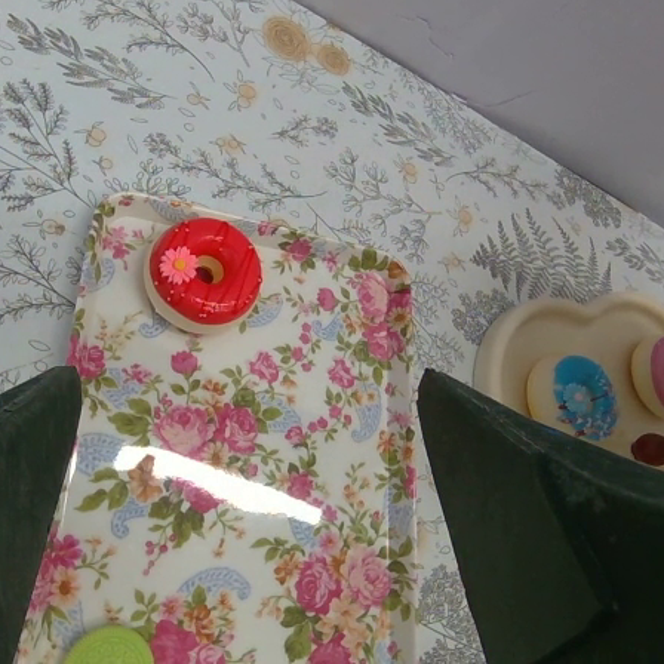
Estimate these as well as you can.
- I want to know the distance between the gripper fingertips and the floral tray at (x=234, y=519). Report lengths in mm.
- 197 mm.
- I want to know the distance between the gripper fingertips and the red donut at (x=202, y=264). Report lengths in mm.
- 187 mm.
